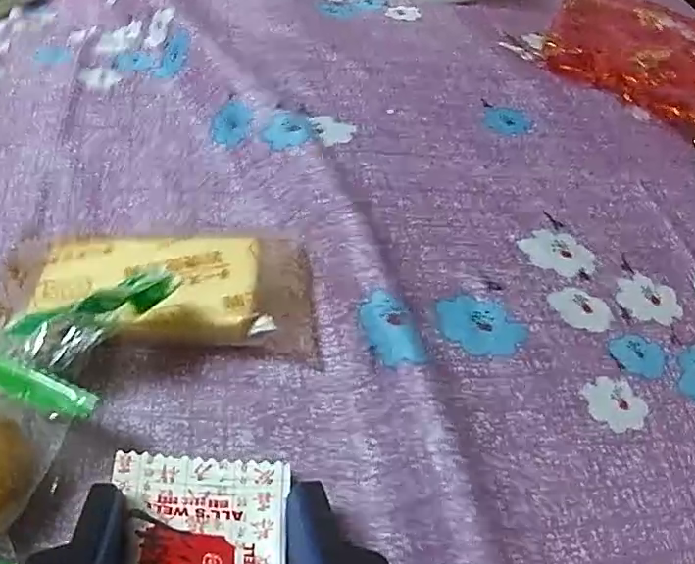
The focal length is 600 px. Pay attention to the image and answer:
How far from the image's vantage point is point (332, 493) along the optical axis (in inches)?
5.17

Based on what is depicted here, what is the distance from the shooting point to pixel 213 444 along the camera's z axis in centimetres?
13.7

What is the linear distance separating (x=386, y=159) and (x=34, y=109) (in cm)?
15.7

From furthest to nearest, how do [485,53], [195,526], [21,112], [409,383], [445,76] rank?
[485,53], [445,76], [21,112], [409,383], [195,526]

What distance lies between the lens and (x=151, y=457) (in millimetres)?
119

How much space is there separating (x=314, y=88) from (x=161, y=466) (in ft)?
0.630

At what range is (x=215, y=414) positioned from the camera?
0.143 m

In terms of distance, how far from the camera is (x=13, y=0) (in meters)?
0.348

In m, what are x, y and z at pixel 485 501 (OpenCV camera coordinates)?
(0.034, 0.049, 0.131)

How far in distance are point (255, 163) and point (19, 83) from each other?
0.486 ft

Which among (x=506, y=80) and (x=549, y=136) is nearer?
(x=549, y=136)

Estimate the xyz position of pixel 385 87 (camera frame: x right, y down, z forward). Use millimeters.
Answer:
(20, -89, 269)

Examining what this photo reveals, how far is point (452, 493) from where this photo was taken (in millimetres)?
125

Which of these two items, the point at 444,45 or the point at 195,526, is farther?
the point at 444,45

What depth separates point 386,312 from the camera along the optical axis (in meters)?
0.149

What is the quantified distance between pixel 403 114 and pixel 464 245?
0.083 metres

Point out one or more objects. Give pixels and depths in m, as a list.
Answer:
- red foil bag (639, 54): 0.306 m
- yellow cake bar (216, 305): 0.153 m

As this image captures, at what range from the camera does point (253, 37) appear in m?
0.298
